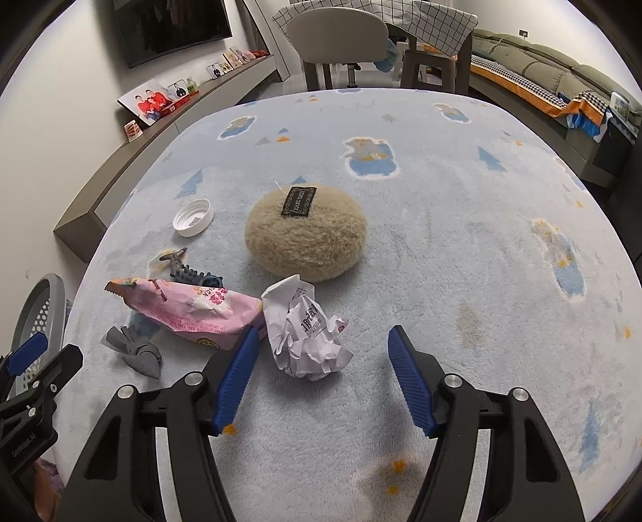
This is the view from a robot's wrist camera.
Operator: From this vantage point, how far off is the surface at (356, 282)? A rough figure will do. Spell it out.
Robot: Fifteen centimetres.
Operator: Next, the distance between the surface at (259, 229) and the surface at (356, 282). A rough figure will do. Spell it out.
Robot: Seven centimetres.
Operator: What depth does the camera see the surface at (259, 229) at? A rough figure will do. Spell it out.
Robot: Fourteen centimetres.
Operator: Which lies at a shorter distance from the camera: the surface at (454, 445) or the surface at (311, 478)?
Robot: The surface at (454, 445).
